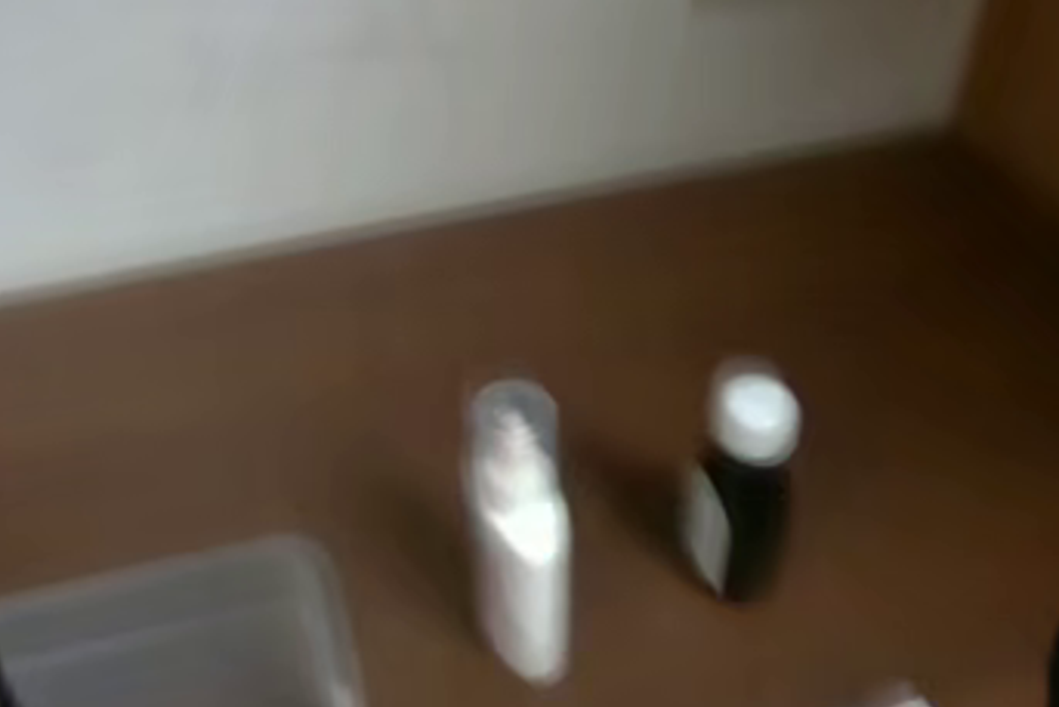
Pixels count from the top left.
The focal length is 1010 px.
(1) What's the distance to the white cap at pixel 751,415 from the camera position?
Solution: 0.402 metres
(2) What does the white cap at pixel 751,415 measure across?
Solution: 0.034 metres
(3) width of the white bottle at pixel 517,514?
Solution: 0.038 metres
